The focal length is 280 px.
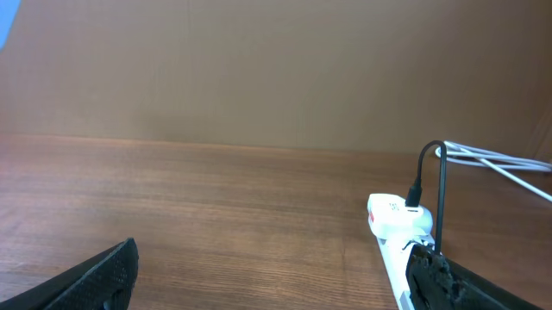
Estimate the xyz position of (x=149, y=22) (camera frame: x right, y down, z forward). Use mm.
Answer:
(-247, -263, 555)

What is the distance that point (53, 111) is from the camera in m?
0.66

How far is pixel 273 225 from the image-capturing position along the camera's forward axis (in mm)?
399

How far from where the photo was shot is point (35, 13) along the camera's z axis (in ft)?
1.85

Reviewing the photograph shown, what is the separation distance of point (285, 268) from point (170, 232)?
165mm

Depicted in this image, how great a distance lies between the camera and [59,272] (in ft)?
1.03

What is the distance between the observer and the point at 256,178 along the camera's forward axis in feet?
1.69

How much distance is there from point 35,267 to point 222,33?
0.47 metres

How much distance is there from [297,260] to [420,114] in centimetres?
43.5

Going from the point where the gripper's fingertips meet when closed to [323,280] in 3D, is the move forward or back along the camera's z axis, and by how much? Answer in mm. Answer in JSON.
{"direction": "forward", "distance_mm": 219}

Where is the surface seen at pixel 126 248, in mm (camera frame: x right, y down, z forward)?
(-46, 30, 88)

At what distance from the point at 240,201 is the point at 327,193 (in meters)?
0.15

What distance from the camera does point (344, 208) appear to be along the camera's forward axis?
1.433ft

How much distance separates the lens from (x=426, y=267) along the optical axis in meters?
0.08

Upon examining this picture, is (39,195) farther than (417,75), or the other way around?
(417,75)

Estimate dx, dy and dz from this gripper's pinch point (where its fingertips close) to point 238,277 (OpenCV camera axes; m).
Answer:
(-0.039, 0.105, 0.220)

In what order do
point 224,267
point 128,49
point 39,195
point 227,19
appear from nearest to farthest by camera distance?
1. point 224,267
2. point 39,195
3. point 227,19
4. point 128,49

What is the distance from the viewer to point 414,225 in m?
0.33

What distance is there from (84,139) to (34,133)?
145mm

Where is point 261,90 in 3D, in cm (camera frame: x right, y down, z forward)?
(-2.4, -13.5, 59.6)

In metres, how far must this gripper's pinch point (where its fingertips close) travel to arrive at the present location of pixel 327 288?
0.24

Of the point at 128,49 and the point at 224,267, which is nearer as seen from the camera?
the point at 224,267

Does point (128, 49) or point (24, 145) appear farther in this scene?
point (24, 145)

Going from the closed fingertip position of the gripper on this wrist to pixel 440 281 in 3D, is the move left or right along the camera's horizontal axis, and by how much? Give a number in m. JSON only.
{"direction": "right", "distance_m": 0.047}

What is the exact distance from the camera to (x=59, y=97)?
2.099 ft

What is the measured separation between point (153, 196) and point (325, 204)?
0.912 ft

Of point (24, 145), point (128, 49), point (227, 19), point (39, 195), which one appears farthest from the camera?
point (24, 145)
